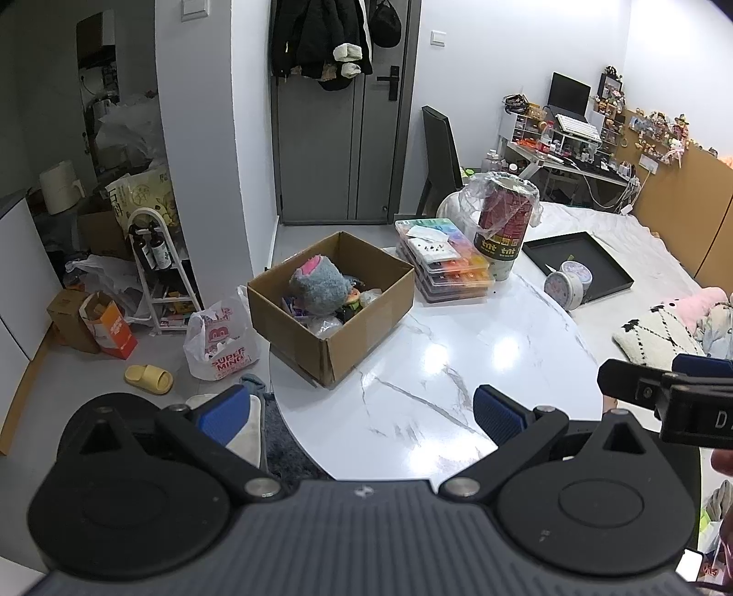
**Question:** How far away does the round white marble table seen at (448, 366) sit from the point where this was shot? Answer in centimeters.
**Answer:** 49.5 cm

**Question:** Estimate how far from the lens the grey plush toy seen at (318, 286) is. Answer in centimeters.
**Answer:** 45.1 cm

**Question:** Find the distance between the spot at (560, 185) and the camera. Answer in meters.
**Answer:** 1.986 m

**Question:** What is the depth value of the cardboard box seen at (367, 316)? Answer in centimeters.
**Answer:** 44.2 cm

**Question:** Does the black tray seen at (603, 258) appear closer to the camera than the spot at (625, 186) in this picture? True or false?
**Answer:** true

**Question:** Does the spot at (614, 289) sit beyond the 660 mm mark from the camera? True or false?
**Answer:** true

